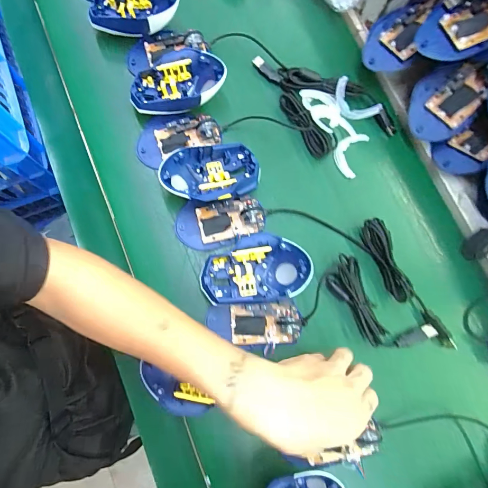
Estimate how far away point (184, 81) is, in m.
0.382
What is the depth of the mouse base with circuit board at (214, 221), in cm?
37.3
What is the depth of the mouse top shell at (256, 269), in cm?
35.7
